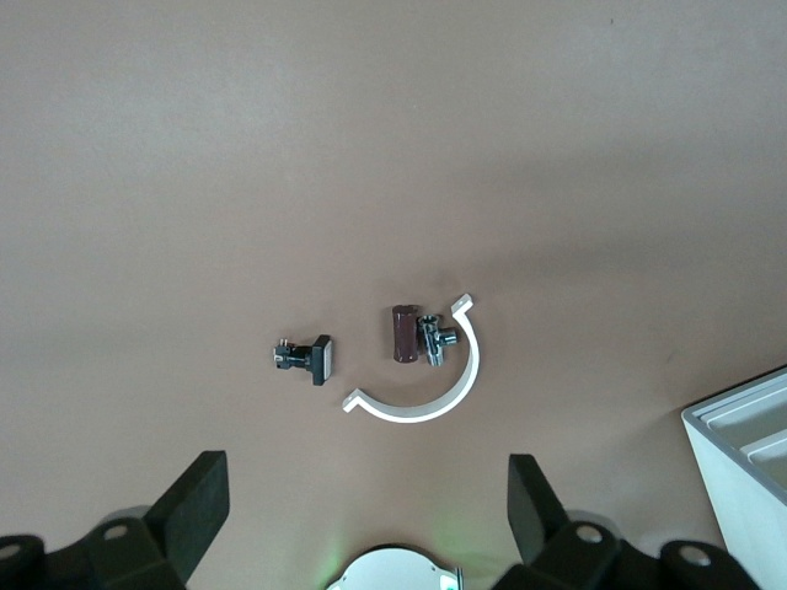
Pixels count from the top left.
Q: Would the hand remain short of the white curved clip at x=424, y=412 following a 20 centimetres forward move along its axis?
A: yes
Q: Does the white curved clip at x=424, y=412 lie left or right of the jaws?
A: right
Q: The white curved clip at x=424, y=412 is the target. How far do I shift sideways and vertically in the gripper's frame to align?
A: right 4.3 centimetres, then down 10.9 centimetres
